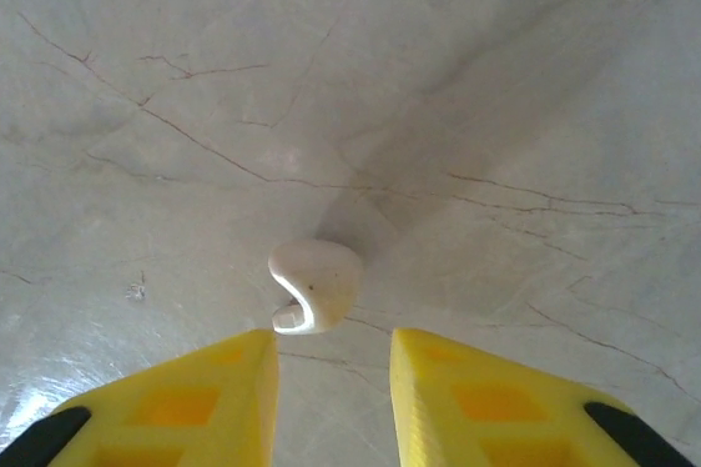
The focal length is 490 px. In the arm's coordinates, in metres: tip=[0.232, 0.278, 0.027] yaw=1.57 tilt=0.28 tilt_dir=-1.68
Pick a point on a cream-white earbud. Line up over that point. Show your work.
Cream-white earbud: at (314, 286)
Going straight down, the gripper lands at: (342, 327)
Error right in the picture ≈ -0.005 m
Error up in the picture ≈ 0.010 m
Picture right, in the arm's axes = (cos(yaw), sin(yaw)) = (cos(1.57), sin(1.57)) = (0.001, 1.000)
Picture up, in the arm's axes = (-sin(yaw), cos(yaw)) = (-1.000, 0.001)
Move = error right · picture right + error up · picture up = -0.005 · (0.001, 1.000) + 0.010 · (-1.000, 0.001) = (-0.010, -0.005) m
Goal = tip + move = (0.232, 0.278) + (-0.010, -0.005) = (0.222, 0.273) m
Length of the move = √((-0.010)² + (-0.005)²) = 0.011 m
Lined up to begin with (within 0.02 m)? 0.011 < 0.02, so yes
